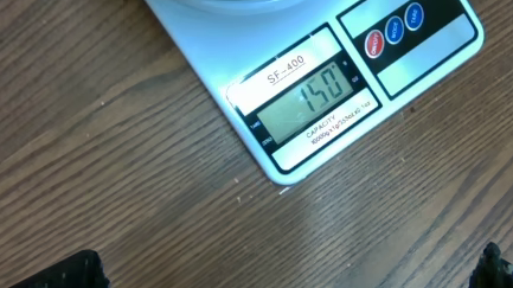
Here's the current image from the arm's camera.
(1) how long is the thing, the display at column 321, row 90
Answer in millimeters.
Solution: about 51 millimeters
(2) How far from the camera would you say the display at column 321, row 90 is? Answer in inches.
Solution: about 8.3 inches
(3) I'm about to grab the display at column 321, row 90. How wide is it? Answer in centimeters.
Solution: about 2.0 centimeters
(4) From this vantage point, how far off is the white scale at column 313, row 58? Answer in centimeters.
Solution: about 20.9 centimeters
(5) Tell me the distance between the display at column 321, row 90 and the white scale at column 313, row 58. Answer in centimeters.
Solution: about 1.8 centimeters
